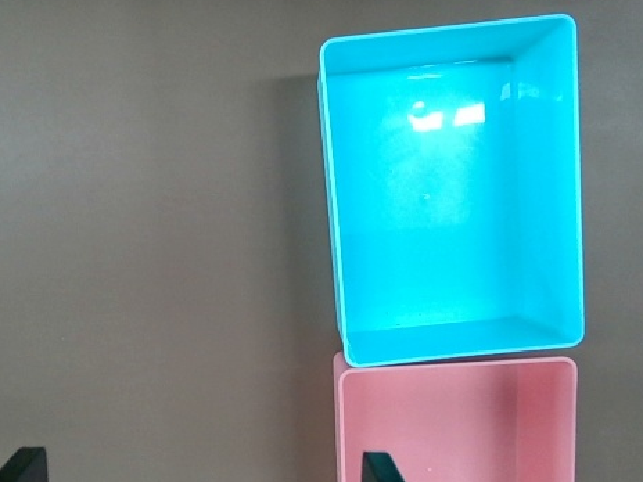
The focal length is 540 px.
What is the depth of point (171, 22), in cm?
59.6
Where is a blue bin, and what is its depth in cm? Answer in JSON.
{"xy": [452, 125], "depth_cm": 60.3}
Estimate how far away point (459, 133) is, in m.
0.604
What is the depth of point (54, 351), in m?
0.640
